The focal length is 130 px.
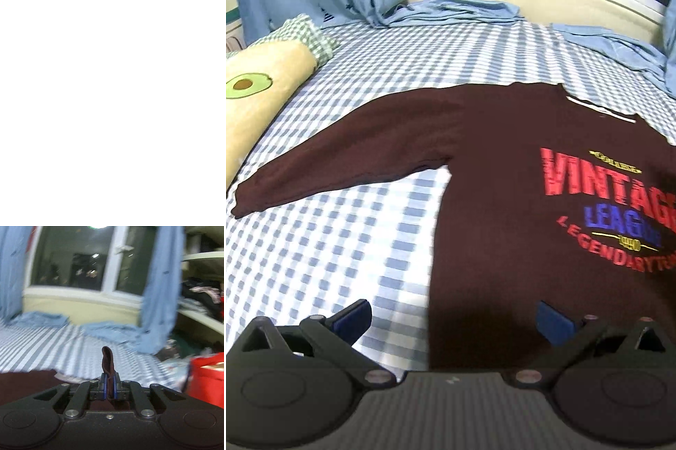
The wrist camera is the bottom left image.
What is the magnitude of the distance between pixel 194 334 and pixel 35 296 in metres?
1.627

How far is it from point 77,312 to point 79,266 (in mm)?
471

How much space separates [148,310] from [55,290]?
844mm

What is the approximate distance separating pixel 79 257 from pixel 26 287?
0.612 meters

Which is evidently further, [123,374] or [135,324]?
[135,324]

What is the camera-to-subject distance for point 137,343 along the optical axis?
37.88 inches

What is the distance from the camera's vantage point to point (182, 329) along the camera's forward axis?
1.217 metres

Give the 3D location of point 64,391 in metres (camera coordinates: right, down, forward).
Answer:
(-0.032, 0.035, 0.076)

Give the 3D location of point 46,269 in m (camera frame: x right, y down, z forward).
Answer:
(-0.666, -0.710, 1.066)

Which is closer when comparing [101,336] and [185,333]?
[101,336]

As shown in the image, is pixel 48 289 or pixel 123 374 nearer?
pixel 123 374

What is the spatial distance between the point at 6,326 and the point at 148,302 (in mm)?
1215

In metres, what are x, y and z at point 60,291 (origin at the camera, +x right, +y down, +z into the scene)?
(-0.468, -0.438, 1.074)

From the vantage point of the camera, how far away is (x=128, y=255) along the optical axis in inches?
41.73

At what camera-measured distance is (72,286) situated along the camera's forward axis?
3.825 feet

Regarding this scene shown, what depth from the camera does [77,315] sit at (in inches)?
45.28

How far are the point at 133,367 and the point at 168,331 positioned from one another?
1.316 ft

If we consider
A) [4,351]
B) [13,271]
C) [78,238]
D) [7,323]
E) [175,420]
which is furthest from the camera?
[78,238]

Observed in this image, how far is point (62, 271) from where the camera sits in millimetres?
1104

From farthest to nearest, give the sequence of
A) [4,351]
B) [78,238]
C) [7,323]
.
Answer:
1. [78,238]
2. [7,323]
3. [4,351]

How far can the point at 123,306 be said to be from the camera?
116.2cm

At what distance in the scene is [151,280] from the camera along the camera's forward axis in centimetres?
91.4

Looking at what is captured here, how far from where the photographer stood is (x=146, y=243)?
1005 mm
